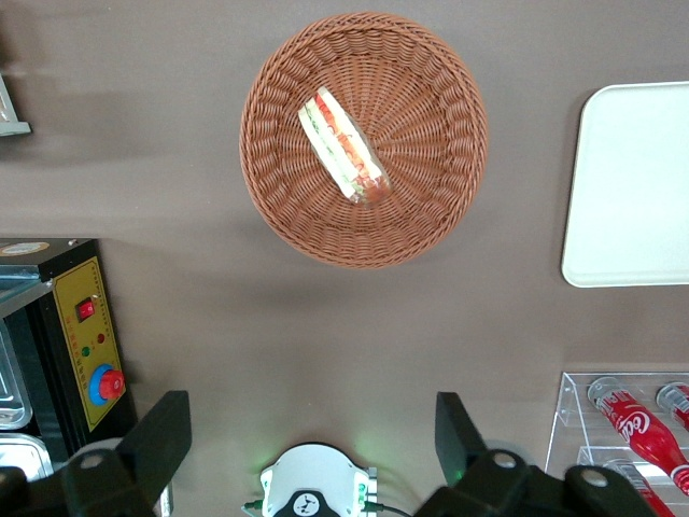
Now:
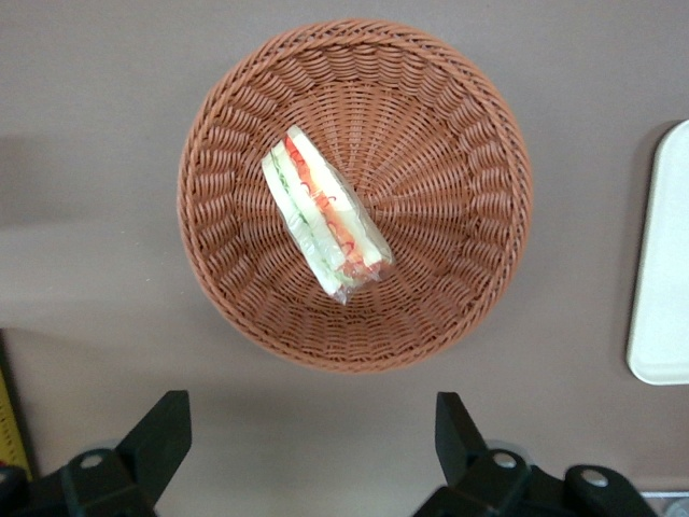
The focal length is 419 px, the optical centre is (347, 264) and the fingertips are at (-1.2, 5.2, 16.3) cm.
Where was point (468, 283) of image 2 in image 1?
[443, 204]
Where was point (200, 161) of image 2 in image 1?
[257, 110]
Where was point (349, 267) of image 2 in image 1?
[360, 179]
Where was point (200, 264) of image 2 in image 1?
[254, 185]
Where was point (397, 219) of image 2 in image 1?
[394, 157]
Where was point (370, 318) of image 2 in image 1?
[373, 232]
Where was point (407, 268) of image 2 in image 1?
[400, 194]
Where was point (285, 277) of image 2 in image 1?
[311, 200]
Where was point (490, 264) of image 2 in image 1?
[458, 189]
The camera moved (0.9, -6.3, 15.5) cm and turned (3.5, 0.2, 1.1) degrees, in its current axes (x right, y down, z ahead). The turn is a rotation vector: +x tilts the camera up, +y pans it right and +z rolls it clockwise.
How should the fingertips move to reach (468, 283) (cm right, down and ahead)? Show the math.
Match in image 1: (443, 204)
Lens distortion: small
With the camera's turn undone = (443, 204) rotated by (-3.5, -0.2, -1.1) degrees = (440, 228)
Parallax in y = 228 - 283 = -55 px
Pixels from centre = 228 - 264 = -36 px
Depth = (focal length * move down - pixels from centre * move ahead) / parallax = (419 * (-6.3) - (-36) * 15.5) / (-55) = (-2639.7 - (-558)) / (-55) = -2081.7 / (-55) = 37.8 cm
Right of the camera = (x - centre x) * depth / focal length = (468 - 347) * 37.8 / 419 = 10.9 cm
Down from the camera = (y - centre y) * depth / focal length = (283 - 264) * 37.8 / 419 = 1.7 cm
From the fingertips = (right, down, depth) - fingertips = (10.9, 1.7, 37.8) - (-1.2, 5.2, 16.3) = (12.1, -3.5, 21.5) cm
Is that point where the fingertips would close? no
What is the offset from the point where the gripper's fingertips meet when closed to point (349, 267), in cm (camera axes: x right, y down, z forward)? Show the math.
Match in image 1: (360, 179)
Lens distortion: small
With the camera's turn undone = (360, 179) rotated by (-3.5, -0.2, -1.1) degrees = (357, 205)
Parallax in y = 205 - 267 = -62 px
Pixels from centre = 205 - 264 = -59 px
Depth = (focal length * move down - pixels from centre * move ahead) / parallax = (419 * (-6.3) - (-59) * 15.5) / (-62) = (-2639.7 - (-914.5)) / (-62) = -1725.2 / (-62) = 27.8 cm
Right of the camera = (x - centre x) * depth / focal length = (349 - 347) * 27.8 / 419 = 0.1 cm
Down from the camera = (y - centre y) * depth / focal length = (267 - 264) * 27.8 / 419 = 0.2 cm
From the fingertips = (right, down, depth) - fingertips = (0.1, 0.2, 27.8) - (-1.2, 5.2, 16.3) = (1.3, -5.0, 11.5) cm
Is that point where the fingertips would close? no
